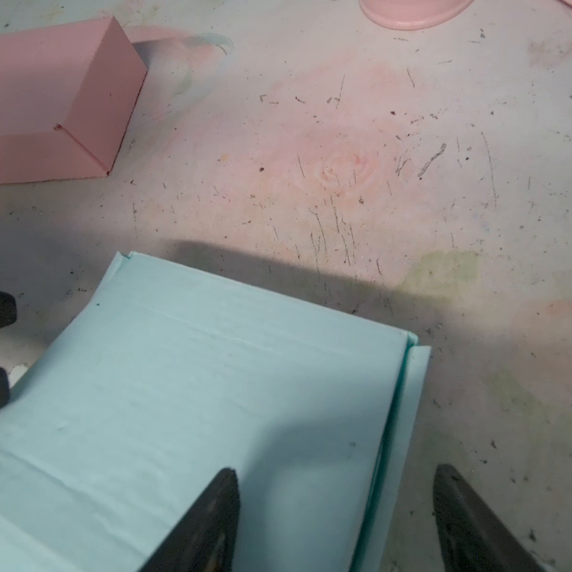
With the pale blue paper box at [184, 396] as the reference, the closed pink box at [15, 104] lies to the left in the picture.
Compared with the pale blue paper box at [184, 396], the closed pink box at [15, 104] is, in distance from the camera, farther.
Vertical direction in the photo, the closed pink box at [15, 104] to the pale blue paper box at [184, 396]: down.
